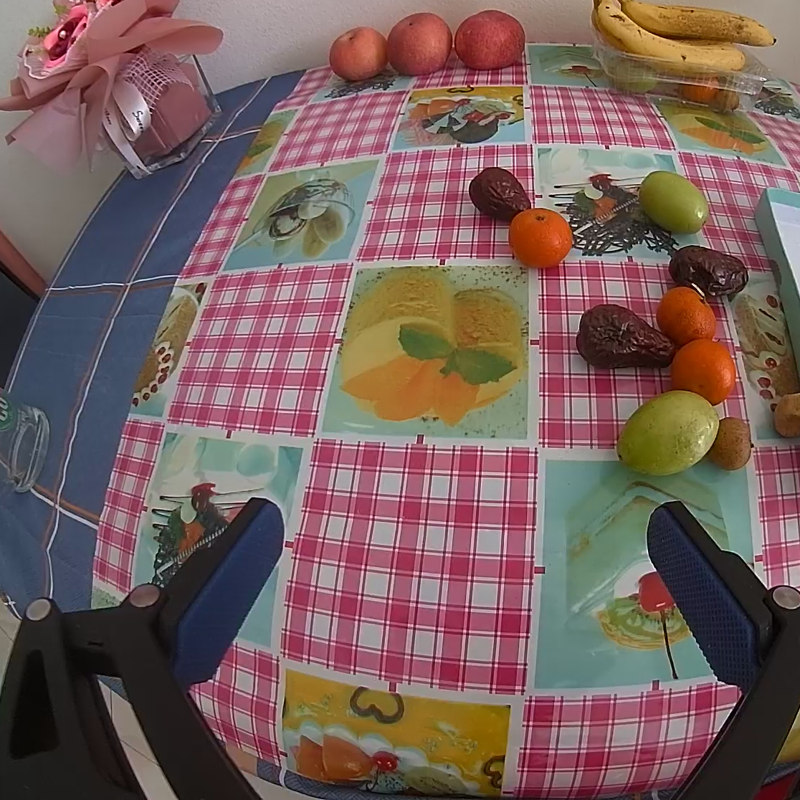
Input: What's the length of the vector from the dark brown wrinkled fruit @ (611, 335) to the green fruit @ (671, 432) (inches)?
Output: 2.3in
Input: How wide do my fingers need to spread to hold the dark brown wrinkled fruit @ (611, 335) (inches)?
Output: 1.1in
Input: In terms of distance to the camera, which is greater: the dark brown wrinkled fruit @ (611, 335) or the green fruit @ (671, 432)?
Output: the dark brown wrinkled fruit
